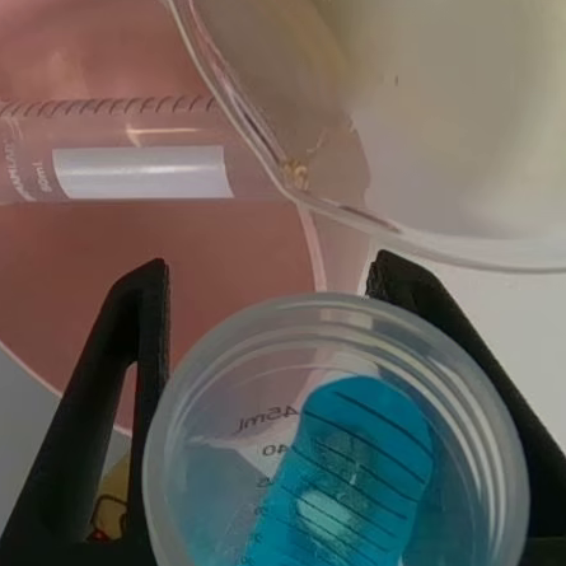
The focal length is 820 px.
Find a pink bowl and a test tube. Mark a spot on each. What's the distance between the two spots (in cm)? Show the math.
Pink bowl: at (14, 13), depth: about 23.4 cm
Test tube: at (104, 146), depth: about 22.1 cm
Gap across the image: about 4.9 cm
Depth gap = 23.4 - 22.1 = 1.3 cm
Total distance = sqrt(gap across the image^2 + depth gap^2) = sqrt(4.9^2 + 1.3^2) = 5.1 cm
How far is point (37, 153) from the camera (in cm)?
22.9
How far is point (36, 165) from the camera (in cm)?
23.1
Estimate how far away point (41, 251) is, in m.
0.271
